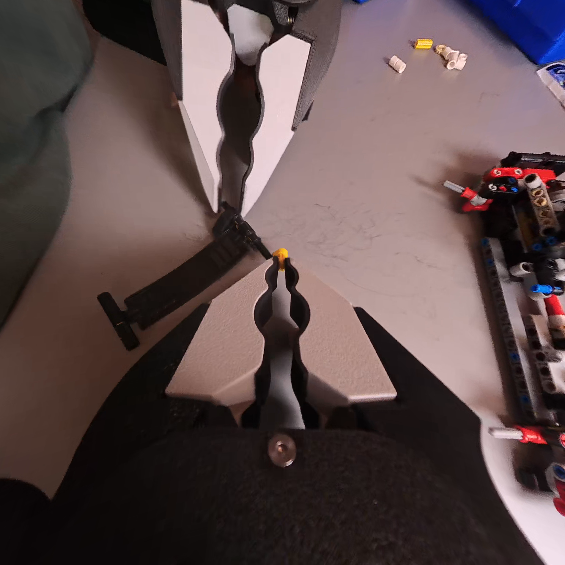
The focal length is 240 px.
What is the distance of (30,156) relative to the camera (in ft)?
0.58

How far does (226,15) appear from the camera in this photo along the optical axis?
0.14m

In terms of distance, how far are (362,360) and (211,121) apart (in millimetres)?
149

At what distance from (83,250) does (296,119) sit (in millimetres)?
168

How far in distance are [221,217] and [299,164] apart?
0.09 meters

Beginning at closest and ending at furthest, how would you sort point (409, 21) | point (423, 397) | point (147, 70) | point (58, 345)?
point (423, 397) < point (58, 345) < point (147, 70) < point (409, 21)

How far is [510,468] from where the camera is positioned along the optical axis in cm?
13.4

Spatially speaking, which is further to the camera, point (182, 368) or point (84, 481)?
point (182, 368)

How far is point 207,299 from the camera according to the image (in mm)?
160

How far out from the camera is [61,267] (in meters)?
0.16

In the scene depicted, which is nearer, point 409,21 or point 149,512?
point 149,512

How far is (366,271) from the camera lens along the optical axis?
0.564ft

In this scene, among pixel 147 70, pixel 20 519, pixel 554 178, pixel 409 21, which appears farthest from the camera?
pixel 409 21

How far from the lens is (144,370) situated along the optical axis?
70 mm

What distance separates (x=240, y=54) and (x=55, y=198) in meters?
0.17

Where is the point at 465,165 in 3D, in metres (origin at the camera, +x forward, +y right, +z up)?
(0.209, 0.161, 0.102)

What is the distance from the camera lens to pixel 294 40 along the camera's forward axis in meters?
0.13

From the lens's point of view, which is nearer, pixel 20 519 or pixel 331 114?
pixel 20 519

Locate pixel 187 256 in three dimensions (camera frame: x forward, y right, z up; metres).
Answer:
(0.171, -0.067, 0.019)

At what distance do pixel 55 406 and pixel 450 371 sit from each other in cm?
23.6

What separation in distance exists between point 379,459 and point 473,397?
0.14 metres

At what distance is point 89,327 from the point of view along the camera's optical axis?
0.15 m

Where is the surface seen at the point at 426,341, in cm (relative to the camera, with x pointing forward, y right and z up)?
(15.7, 9.4, -3.9)
